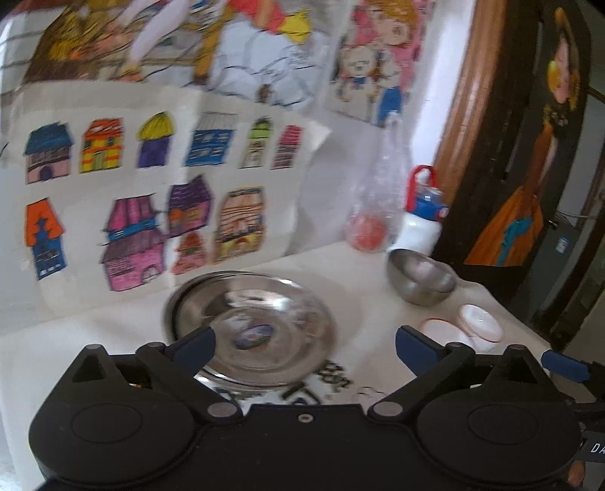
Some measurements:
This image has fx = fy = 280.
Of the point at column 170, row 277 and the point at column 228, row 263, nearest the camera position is the point at column 170, row 277.
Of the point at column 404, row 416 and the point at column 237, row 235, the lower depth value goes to the point at column 404, row 416.
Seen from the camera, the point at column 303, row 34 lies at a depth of 256 millimetres.
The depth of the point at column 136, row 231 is 250 millimetres.
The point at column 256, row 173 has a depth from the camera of 335 millimetres.
